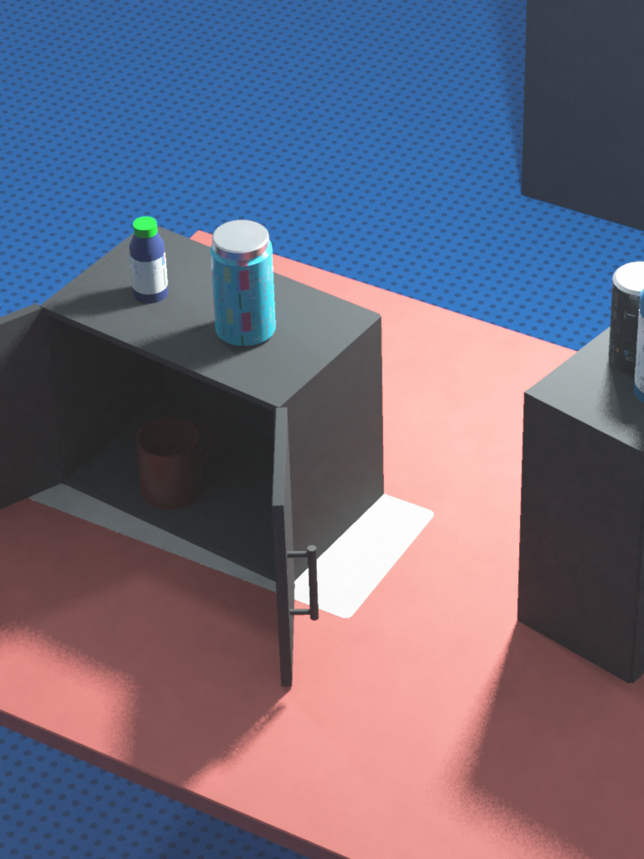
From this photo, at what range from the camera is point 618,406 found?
9.924ft

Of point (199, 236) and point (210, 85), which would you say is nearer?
point (199, 236)

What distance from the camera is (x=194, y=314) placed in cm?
330.8

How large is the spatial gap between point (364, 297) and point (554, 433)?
2.763 feet

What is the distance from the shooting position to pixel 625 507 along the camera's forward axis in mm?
3027

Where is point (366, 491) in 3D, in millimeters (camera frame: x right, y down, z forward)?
(60, 84, 3438)

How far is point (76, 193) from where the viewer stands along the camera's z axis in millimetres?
5244

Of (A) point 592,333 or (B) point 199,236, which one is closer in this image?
(B) point 199,236

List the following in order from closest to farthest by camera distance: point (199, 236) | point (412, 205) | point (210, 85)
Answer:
point (199, 236) → point (412, 205) → point (210, 85)

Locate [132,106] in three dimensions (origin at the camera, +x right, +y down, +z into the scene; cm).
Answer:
(-40.7, -69.6, 549.9)

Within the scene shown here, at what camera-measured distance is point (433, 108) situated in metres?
5.46

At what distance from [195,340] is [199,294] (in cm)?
10.0

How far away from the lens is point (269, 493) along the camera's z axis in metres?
3.48

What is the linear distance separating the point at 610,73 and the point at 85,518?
6.129 ft

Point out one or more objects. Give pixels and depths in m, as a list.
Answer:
- bottle [148, 262]: 3.287 m

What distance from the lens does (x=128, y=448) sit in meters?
3.56

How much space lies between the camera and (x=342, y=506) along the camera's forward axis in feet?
11.13

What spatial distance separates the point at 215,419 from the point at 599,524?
72.6cm
